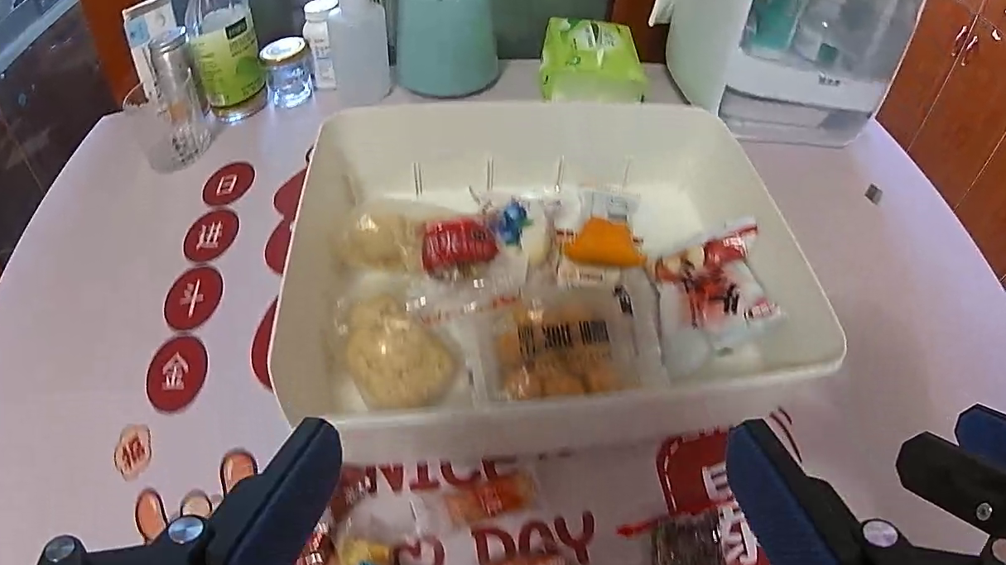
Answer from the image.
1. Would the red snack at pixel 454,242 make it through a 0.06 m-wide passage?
Yes.
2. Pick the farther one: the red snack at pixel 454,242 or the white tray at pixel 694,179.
Farther: the white tray
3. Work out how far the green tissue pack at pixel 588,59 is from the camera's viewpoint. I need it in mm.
It's 461 mm away.
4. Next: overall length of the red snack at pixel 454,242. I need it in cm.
It's about 4.8 cm long.
